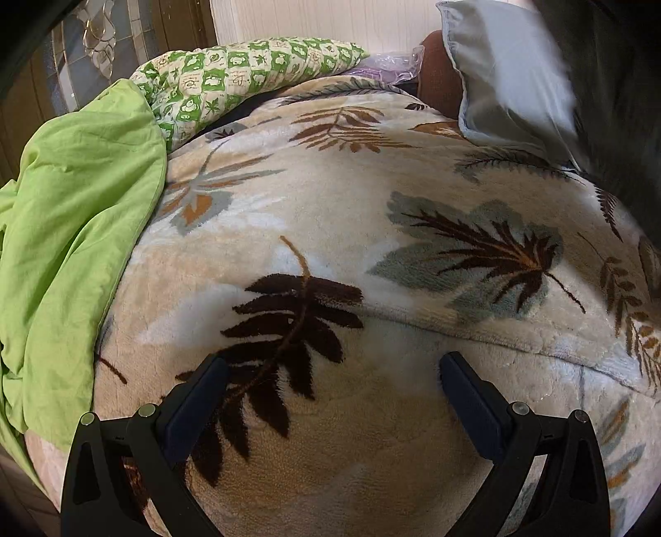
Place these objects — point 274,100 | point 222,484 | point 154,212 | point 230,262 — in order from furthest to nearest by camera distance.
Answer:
point 274,100
point 154,212
point 230,262
point 222,484

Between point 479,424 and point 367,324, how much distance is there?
6.5 cm

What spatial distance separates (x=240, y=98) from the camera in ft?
0.988

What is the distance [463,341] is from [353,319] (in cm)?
5.2

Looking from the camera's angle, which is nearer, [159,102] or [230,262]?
[230,262]

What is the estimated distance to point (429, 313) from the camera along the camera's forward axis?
0.110 m

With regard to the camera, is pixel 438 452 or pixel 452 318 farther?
pixel 452 318

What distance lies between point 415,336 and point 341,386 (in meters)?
0.039

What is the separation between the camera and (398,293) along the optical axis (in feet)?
0.389

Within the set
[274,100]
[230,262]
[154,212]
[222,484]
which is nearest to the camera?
[222,484]

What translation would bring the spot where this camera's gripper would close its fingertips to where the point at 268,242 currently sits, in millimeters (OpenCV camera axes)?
(-39, -58, 19)

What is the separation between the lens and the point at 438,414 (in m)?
0.087

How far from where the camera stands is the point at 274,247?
14.6 centimetres

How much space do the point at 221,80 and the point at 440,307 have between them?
0.421 metres

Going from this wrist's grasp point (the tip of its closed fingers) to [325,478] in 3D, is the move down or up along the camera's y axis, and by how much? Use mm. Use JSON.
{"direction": "down", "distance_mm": 41}

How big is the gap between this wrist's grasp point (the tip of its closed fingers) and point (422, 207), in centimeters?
10.3

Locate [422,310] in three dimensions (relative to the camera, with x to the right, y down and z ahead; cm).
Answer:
(4.1, 1.4, 11.1)

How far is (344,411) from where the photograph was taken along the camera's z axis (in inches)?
3.66

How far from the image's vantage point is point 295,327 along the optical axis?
0.116 metres

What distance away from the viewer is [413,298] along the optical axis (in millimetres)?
116

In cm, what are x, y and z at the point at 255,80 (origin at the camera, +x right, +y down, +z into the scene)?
(-12.4, -31.9, 29.9)

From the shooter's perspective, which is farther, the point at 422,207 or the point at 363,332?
the point at 422,207

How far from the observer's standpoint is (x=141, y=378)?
4.08 inches

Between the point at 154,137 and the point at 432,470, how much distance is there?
0.371 metres

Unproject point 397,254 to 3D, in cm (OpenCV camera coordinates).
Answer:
(3.4, -1.4, 13.3)

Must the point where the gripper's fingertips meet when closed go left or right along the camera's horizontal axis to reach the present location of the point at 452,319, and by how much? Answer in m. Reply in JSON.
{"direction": "right", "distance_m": 0.055}

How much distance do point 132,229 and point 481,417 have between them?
0.270 meters
